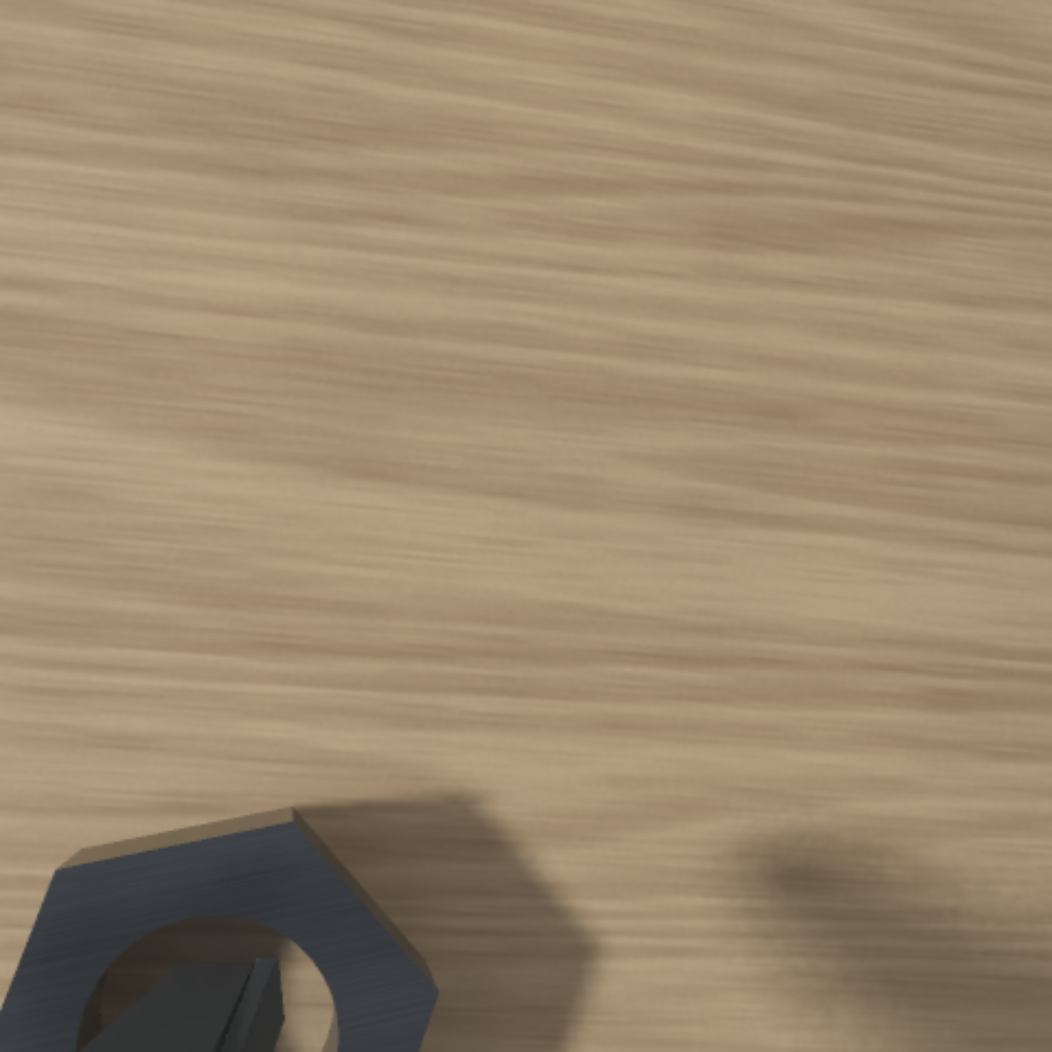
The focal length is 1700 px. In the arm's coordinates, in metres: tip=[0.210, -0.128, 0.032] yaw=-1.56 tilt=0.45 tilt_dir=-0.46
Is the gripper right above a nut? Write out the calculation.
Nut: at (215, 879)
Where the gripper would land: (580, 880)
Offset right in the image ~ -0.039 m
Offset up in the image ~ 0.004 m
Image right, in the arm's axes = (cos(yaw), sin(yaw)) = (cos(-1.56), sin(-1.56)) = (0.011, -1.000)
Image up, in the arm's axes = (-sin(yaw), cos(yaw)) = (1.000, 0.011)
Move = offset right * image right + offset up * image up = -0.039 * (0.011, -1.000) + 0.004 * (1.000, 0.011) = (0.004, 0.039) m
Goal = tip + move = (0.210, -0.128) + (0.004, 0.039) = (0.214, -0.089) m
Length of the move = sqrt(0.004**2 + 0.039**2) = 0.039 m
Lined up (within 0.02 m)? 0.039 >= 0.02, so no
